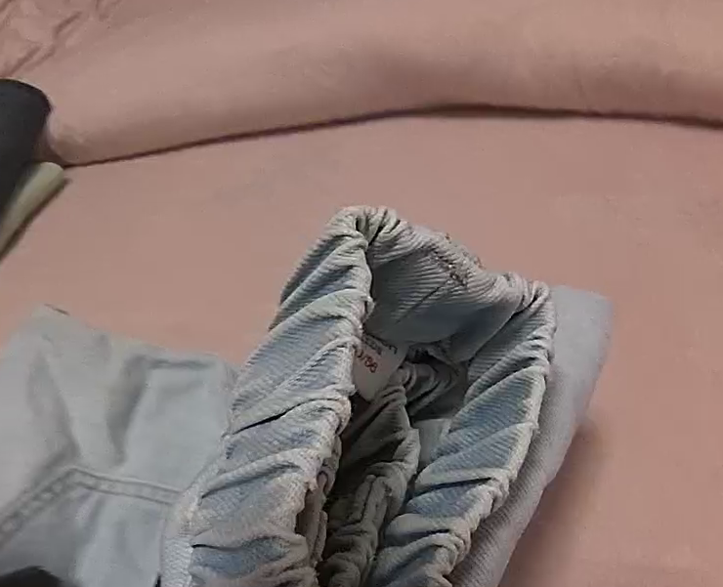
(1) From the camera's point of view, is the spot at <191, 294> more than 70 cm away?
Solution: no
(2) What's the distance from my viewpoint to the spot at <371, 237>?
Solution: 10.2 cm
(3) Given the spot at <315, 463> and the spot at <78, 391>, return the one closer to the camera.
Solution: the spot at <315, 463>
